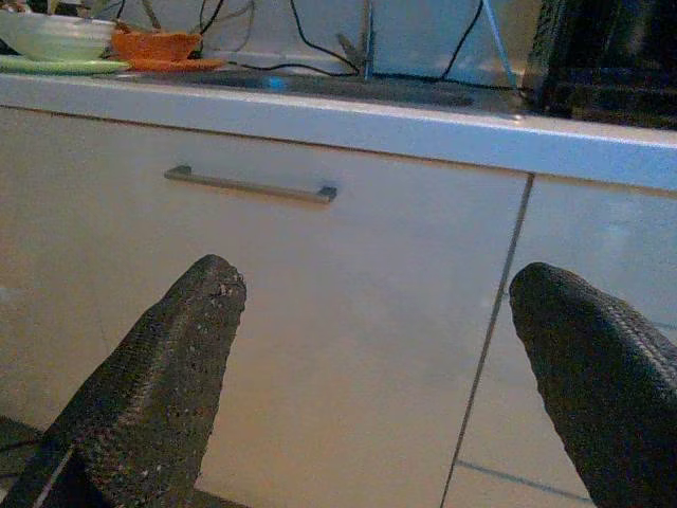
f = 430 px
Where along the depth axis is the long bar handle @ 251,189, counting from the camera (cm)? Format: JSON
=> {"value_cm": 45.8}
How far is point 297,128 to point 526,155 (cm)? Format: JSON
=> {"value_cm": 21.6}
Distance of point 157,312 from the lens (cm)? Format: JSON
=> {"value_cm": 7.6}
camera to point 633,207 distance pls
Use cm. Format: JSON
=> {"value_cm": 37.5}
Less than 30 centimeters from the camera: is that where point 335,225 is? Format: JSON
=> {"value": false}
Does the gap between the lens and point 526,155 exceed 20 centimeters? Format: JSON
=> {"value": true}
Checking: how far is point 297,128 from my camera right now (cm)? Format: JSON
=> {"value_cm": 42.2}
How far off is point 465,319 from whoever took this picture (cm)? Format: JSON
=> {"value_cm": 46.8}
